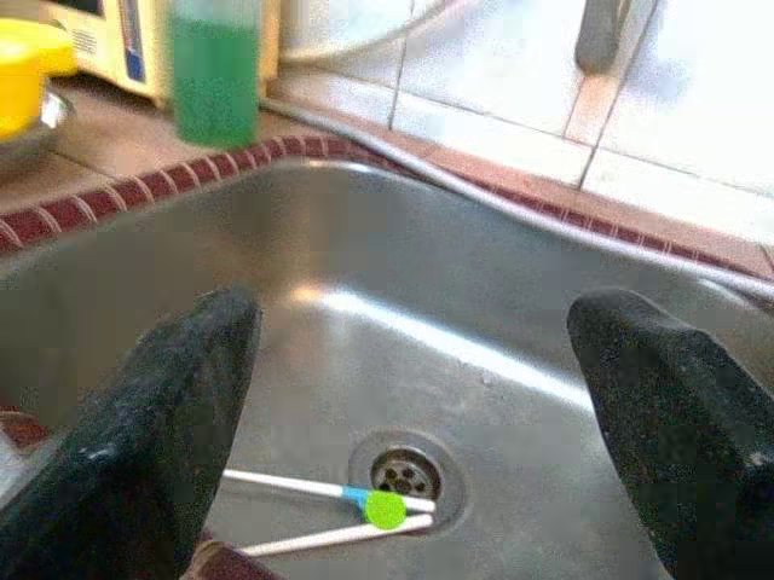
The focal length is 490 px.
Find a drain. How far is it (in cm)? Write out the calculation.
Pixel: (402, 462)
Edges: (362, 441), (464, 511)
Size in pixels = √((464 − 362)² + (511 − 441)²) = 124 px
True size ≈ 8.6 cm
Distance from the camera = focal length × true size / size in pixels = 490 × 8.6 / 124 = 34.0 cm
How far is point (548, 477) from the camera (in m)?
0.361
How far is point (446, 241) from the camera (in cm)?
40.9
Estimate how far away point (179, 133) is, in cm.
36.0
